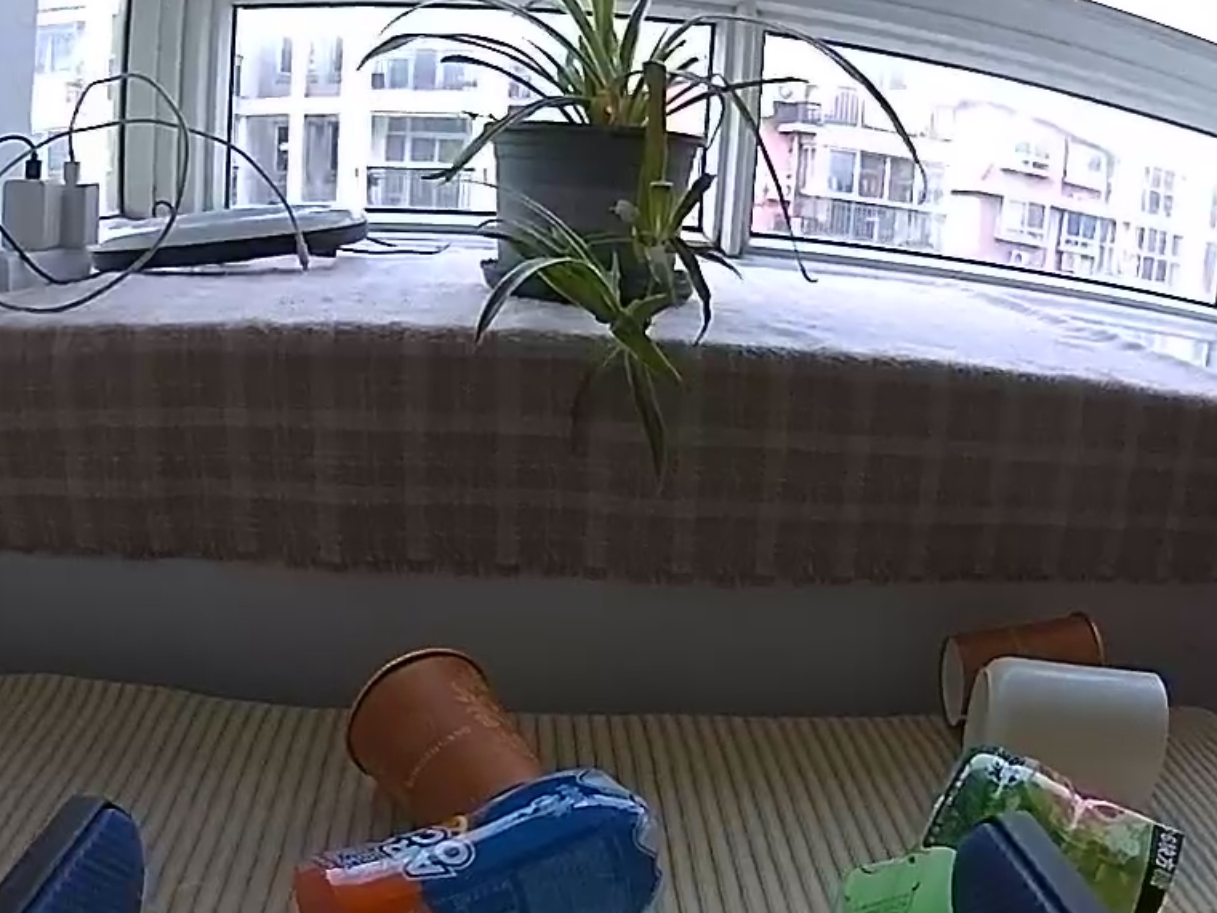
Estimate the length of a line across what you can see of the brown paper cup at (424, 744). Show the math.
True span ≈ 6.1 cm
Edges: (373, 779), (493, 699)
Apparent span = √((493 − 373)² + (779 − 699)²) = 144 px
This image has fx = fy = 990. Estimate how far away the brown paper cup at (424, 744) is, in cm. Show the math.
Distance from the camera = focal length × true span ÷ apparent span = 990 × 6.1 ÷ 144 = 41.9 cm
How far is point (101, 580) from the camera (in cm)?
53.0
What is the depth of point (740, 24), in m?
1.13
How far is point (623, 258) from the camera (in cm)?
49.3
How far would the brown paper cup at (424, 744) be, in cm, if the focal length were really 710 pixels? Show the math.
Distance from the camera = focal length × true span ÷ apparent span = 710 × 6.1 ÷ 144 = 30.1 cm
